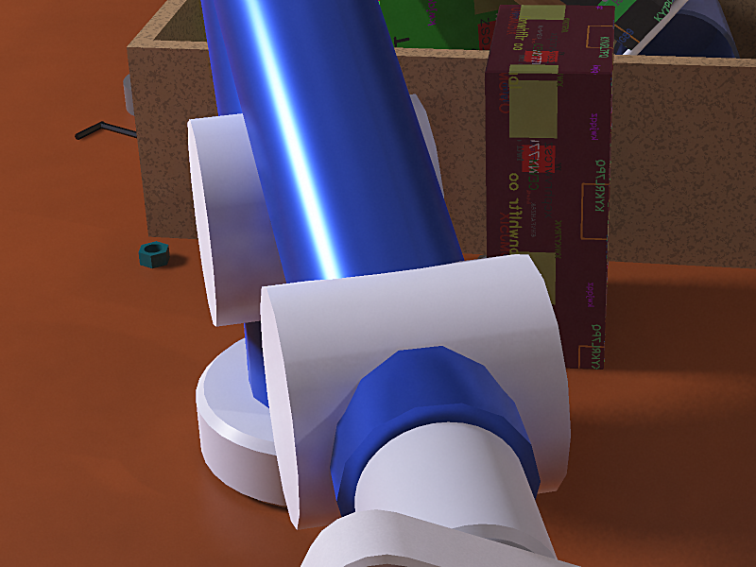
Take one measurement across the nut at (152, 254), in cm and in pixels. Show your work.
Actual size ≈ 1.7 cm
Opposite edges: (138, 256), (168, 252)
Apparent size = √((168 - 138)² + (256 - 252)²) = 30 px
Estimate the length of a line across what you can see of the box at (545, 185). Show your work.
Actual size ≈ 5.9 cm
Opposite edges: (485, 184), (609, 187)
Apparent size = √((609 - 485)² + (187 - 184)²) = 124 px
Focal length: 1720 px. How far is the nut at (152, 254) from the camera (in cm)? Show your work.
Depth = focal length × actual size / apparent size = 1720 × 1.7 / 30 = 97.5 cm
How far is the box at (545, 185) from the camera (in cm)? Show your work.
Depth = focal length × actual size / apparent size = 1720 × 5.9 / 124 = 81.8 cm
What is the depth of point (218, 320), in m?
0.749
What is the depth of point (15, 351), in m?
0.915
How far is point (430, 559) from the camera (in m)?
0.502
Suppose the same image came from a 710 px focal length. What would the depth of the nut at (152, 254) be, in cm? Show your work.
Depth = focal length × actual size / apparent size = 710 × 1.7 / 30 = 40.2 cm
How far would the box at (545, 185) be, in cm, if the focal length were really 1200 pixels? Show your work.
Depth = focal length × actual size / apparent size = 1200 × 5.9 / 124 = 57.1 cm
